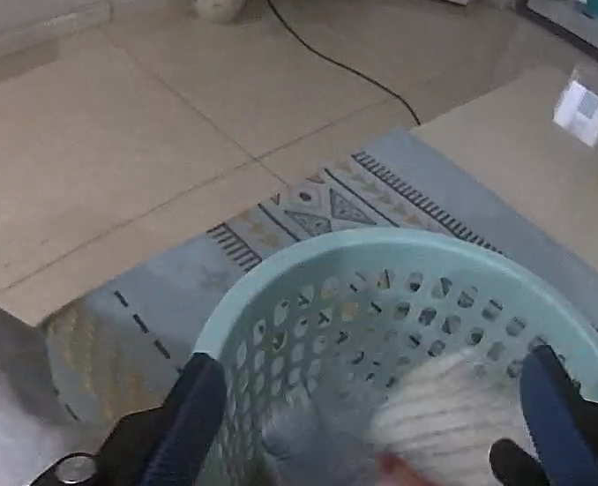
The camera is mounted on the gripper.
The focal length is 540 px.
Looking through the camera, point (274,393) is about 14 in away.
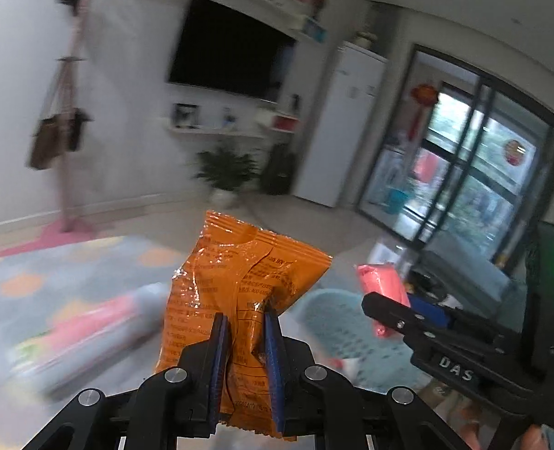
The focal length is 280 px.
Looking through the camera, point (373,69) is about 89 in away.
